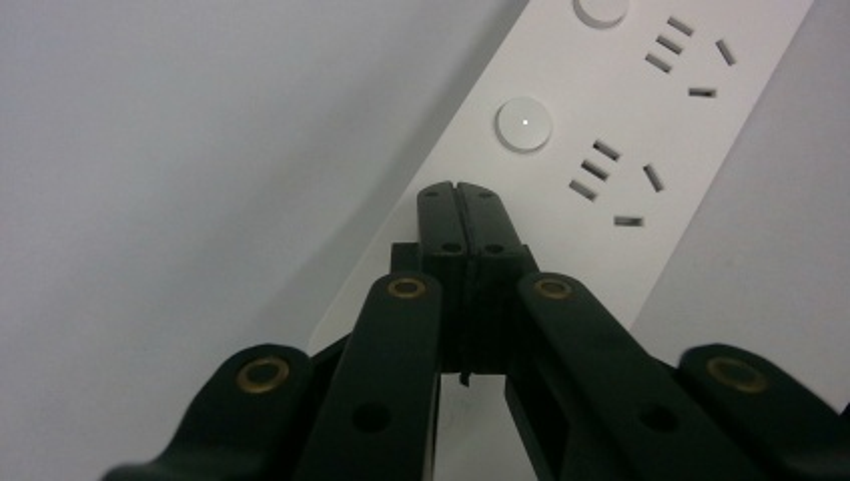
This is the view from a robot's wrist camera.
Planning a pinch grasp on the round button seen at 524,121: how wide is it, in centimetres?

The round button seen at 524,121: about 1.4 centimetres.

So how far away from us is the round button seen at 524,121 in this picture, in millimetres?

That's 113 millimetres.

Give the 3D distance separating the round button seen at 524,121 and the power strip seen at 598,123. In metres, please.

Best guess: 0.021 metres.

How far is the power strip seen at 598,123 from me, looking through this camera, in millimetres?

It's about 116 millimetres away.

